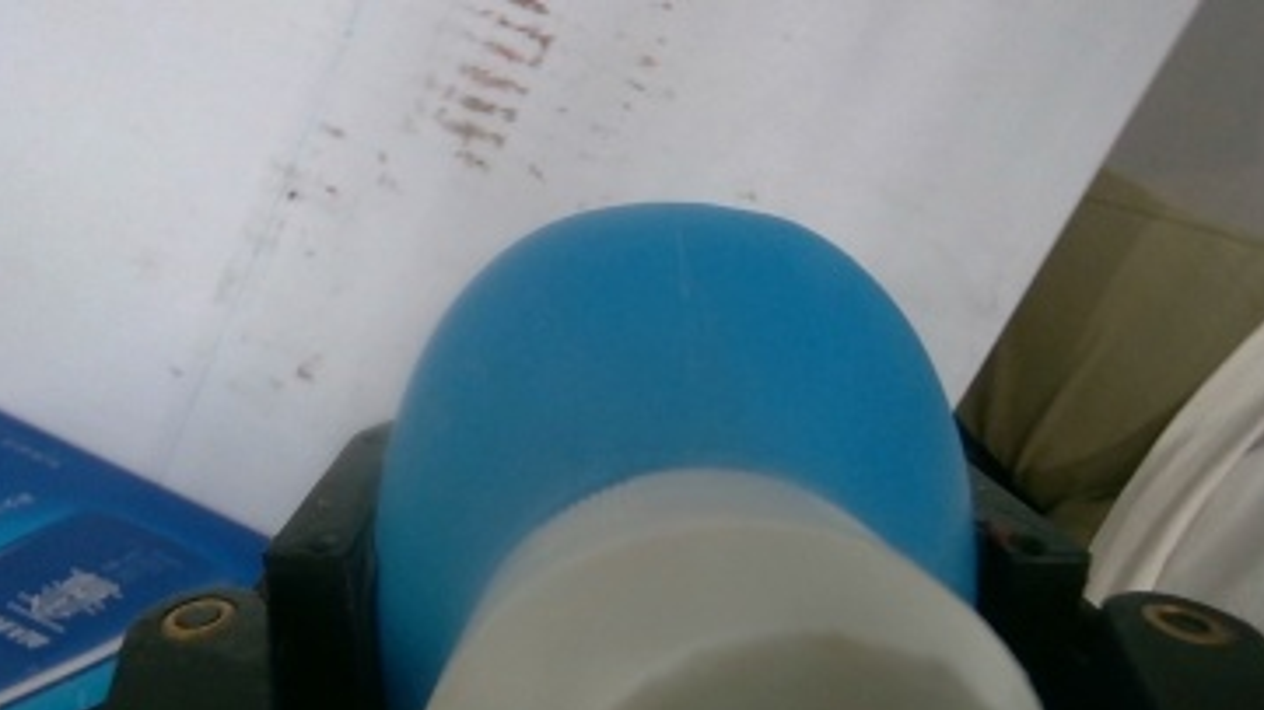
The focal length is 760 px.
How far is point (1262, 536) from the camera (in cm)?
34.0
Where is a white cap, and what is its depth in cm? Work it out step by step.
Position in the image: (719, 676)
Endpoints: (456, 654), (1006, 654)
Apparent span = 1006 − 456 = 550 px
Physical span ≈ 3.9 cm
Depth = focal length × physical span ÷ apparent span = 760 × 3.9 ÷ 550 = 5.4 cm
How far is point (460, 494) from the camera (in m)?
0.08
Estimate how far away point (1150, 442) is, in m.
0.41
